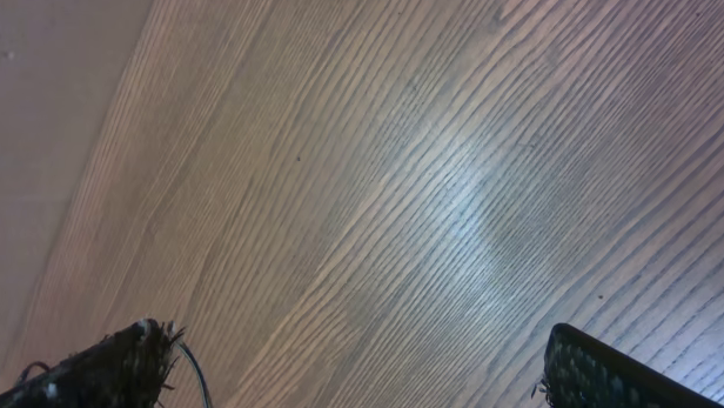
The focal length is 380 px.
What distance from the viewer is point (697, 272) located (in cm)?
24.7

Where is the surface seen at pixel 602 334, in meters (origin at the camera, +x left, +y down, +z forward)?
(-0.172, 0.094, 0.271)

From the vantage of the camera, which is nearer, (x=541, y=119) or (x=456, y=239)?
(x=541, y=119)

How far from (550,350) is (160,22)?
536mm

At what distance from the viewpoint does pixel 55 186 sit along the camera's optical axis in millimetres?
529

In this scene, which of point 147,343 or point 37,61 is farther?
point 37,61

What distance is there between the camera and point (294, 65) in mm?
378

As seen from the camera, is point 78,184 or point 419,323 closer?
point 419,323

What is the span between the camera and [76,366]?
0.219 ft

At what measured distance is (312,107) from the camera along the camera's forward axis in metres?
0.371

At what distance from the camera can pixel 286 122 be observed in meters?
0.384

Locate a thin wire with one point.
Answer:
[200,378]

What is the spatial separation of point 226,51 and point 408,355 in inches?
14.39

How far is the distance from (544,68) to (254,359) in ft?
1.279

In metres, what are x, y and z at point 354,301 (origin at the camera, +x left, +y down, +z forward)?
(0.007, 0.091, 0.356)

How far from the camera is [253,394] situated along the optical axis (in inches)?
16.24

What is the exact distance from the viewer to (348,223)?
0.357 m

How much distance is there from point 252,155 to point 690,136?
367mm
